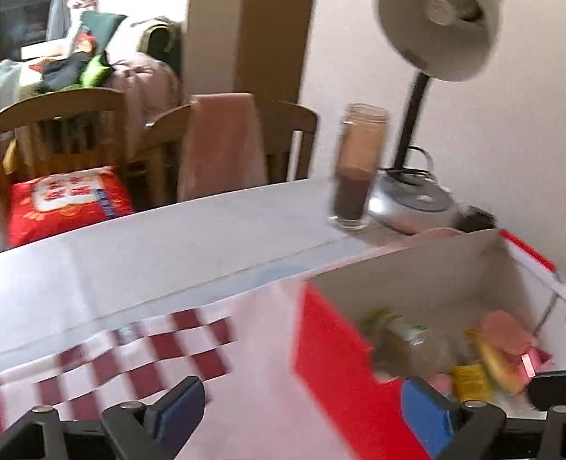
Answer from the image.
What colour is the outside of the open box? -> Red
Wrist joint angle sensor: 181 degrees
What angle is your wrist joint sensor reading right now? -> 181 degrees
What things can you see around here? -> I can see a table with a checkered pattern on part of it, an open box with items inside, a tall jar, a lamp-like object on a stand, wooden chairs, a red packet and a draped cloth.
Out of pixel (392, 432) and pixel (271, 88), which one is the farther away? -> pixel (271, 88)
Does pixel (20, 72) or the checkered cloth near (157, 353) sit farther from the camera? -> pixel (20, 72)
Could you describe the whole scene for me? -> A pale table fills much of the view, with a checkered pattern at the near left and an open box holding assorted items on the right. Behind the box stand a tall jar with dark contents and a lamp-like object with a round head. Wooden chairs line the far side, one with a cloth over its back, and a pile of fabric or clothing sits in the background.
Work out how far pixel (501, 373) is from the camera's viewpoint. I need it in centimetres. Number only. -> 32.8
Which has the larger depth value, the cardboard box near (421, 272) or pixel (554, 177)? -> pixel (554, 177)
